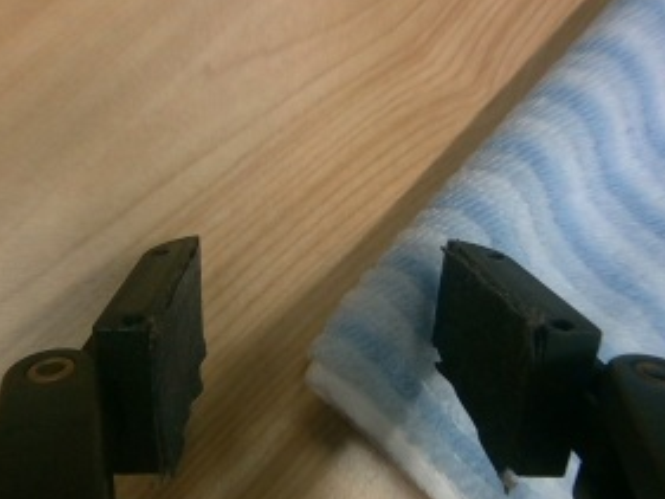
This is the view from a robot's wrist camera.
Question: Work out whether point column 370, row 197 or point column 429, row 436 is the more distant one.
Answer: point column 370, row 197

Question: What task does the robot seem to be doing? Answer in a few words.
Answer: Reaching to grasp a cloth

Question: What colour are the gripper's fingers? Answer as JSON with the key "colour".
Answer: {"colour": "black"}

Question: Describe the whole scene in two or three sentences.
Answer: A blue and white cloth with wavy stripes lies on a wooden surface with visible grain, filling the right side of the view. Two black gripper fingers reach in from the bottom, one over the bare wood on the left and the other over the cloth on the right.

